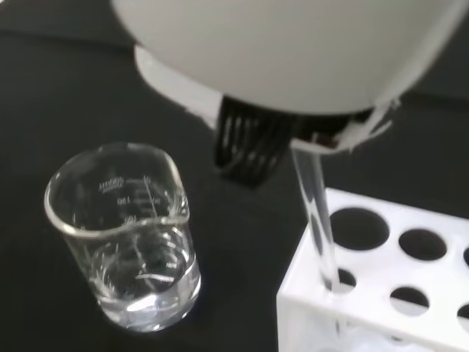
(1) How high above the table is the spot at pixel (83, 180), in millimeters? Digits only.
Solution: 84
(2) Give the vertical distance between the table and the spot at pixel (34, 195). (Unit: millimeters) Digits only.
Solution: 0
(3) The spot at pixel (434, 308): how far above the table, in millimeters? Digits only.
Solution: 83
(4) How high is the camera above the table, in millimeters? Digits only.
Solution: 286
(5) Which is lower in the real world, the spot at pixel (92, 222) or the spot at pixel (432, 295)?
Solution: spot at pixel (92, 222)
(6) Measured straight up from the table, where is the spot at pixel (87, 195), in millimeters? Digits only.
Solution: 73
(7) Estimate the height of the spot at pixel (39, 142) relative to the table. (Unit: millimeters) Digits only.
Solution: 0
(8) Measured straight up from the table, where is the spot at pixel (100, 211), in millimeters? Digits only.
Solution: 58
